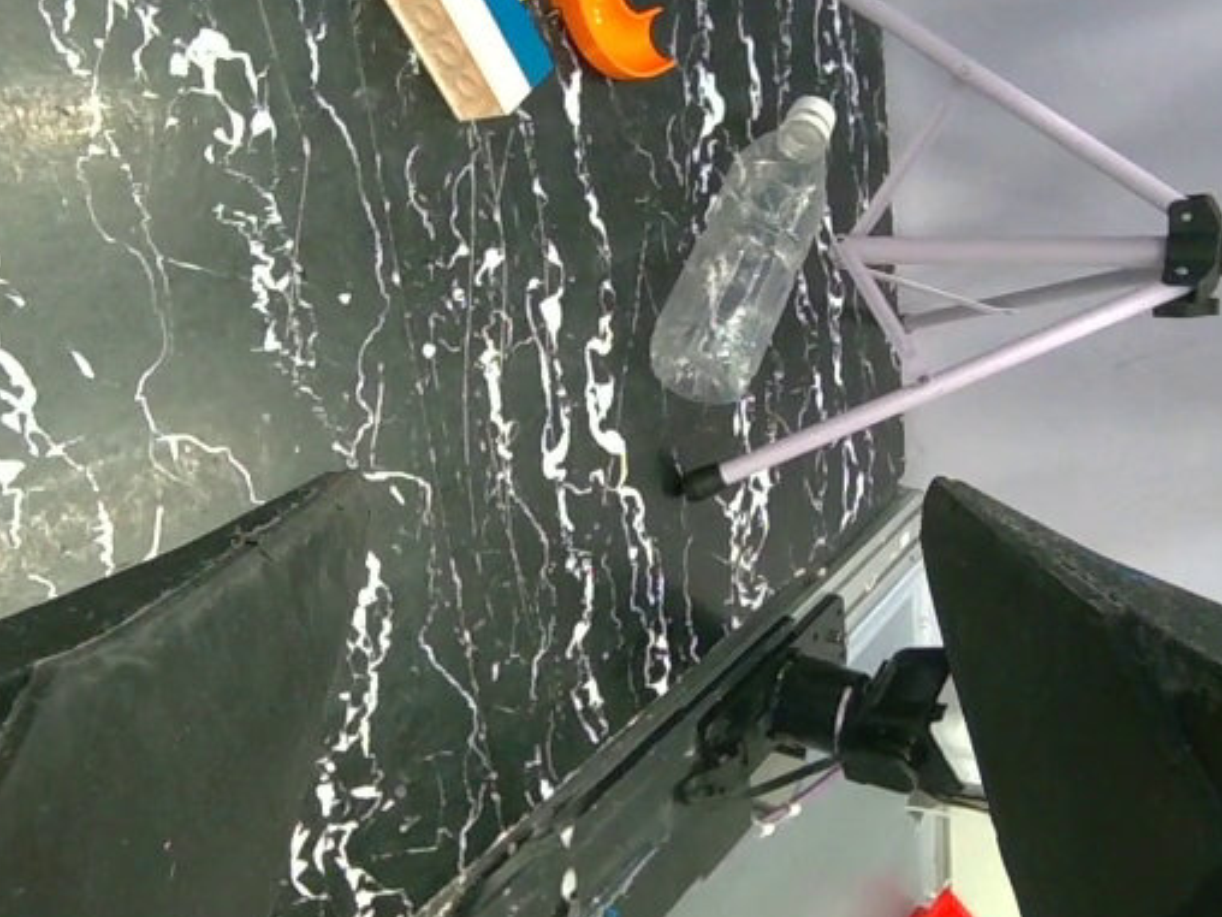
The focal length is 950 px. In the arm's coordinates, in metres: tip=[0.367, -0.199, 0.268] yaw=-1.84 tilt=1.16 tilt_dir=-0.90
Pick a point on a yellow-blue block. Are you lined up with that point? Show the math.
Yellow-blue block: pixel (470, 13)
Spot straight below the gripper: (23, 420)
Error right in the picture ≈ 0.150 m
Error up in the picture ≈ 0.160 m
Picture right, in the arm's axes = (cos(yaw), sin(yaw)) = (cos(-1.84), sin(-1.84)) = (-0.266, -0.964)
Picture up, in the arm's axes = (-sin(yaw), cos(yaw)) = (0.964, -0.266)
Move = error right × picture right + error up × picture up = 0.150 × (-0.266, -0.964) + 0.160 × (0.964, -0.266) = (0.114, -0.187) m
Goal = tip + move = (0.367, -0.199) + (0.114, -0.187) = (0.481, -0.386) m
Distance to move = √(0.114² + (-0.187)²) = 0.219 m
Lined up (within 0.02 m)? 0.219 ≥ 0.02, so no
